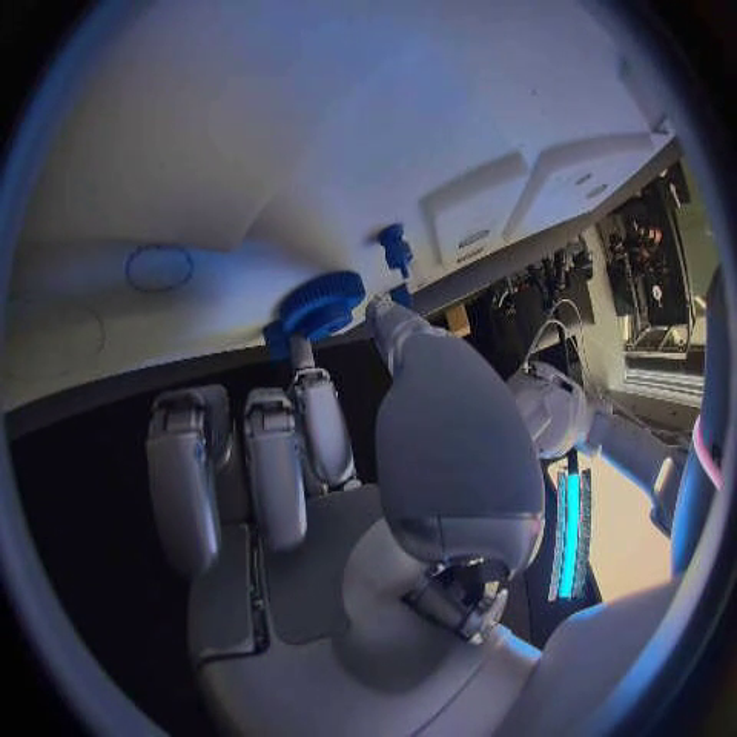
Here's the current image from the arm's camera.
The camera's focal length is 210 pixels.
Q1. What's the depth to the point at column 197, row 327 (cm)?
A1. 9.1 cm

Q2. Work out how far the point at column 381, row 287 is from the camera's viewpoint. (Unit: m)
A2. 0.177 m

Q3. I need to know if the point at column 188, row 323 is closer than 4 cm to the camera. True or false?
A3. false

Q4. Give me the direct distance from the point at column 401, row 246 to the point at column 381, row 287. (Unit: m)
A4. 0.084 m

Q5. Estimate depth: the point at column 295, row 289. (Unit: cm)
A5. 11.2 cm

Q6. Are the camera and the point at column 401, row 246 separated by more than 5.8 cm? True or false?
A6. true

